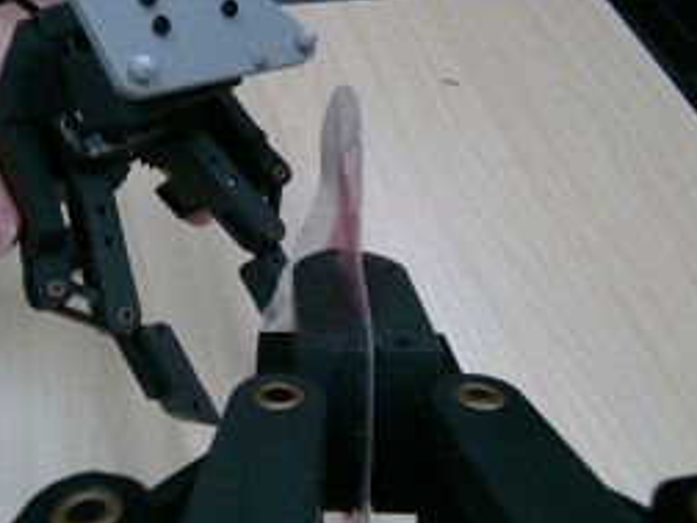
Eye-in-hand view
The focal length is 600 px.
Q: So how far away from us is the spot at 247,510 in this picture (mm)? Answer in JSON.
A: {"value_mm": 52}
Q: Now find how far the spot at 17,441 is from the spot at 485,444. (in mm) Answer in JSON.
A: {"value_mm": 309}
Q: Report the depth value at the spot at 454,314. (in mm) Answer in JSON.
A: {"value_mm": 397}
Q: What distance separates the spot at 670,402 from the camera (mm)? Answer in JSON.
A: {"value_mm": 401}
Q: Which of the spot at 203,294 and the spot at 485,444 is at the greater distance from the camera? Answer in JSON.
A: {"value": "spot at 203,294"}
